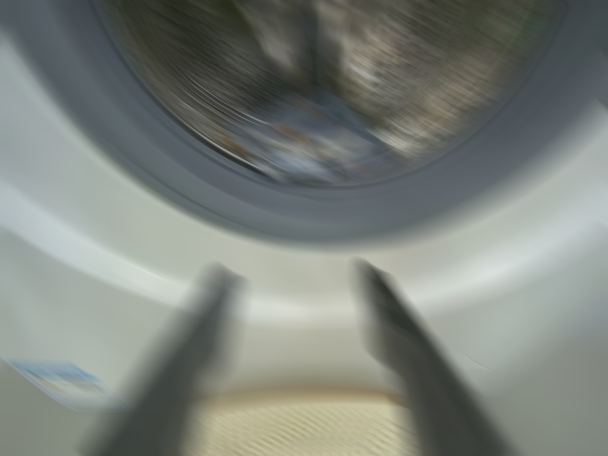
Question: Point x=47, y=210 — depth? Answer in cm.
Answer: Point x=47, y=210 sits 19.7 cm from the camera.

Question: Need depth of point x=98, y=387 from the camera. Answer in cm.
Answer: The camera sees point x=98, y=387 at a depth of 34.4 cm.

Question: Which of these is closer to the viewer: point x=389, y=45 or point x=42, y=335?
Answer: Weighing point x=389, y=45 against point x=42, y=335 for camera distance, the nearer is point x=42, y=335.

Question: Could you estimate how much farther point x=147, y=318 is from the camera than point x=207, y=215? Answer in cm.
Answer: The distance from the camera to point x=147, y=318 exceeds that to point x=207, y=215 by 4.3 cm.

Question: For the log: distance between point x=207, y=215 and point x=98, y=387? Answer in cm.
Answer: A straight line from point x=207, y=215 to point x=98, y=387 would be 28.0 cm long.

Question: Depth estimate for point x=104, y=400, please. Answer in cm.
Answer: The distance between the camera and point x=104, y=400 comes out to 37.2 cm.

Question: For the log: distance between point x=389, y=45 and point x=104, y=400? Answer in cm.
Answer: Taking depth into account, point x=389, y=45 and point x=104, y=400 are 63.7 cm apart.

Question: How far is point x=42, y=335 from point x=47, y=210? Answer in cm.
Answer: Going straight from point x=42, y=335 to point x=47, y=210 covers 13.9 cm.

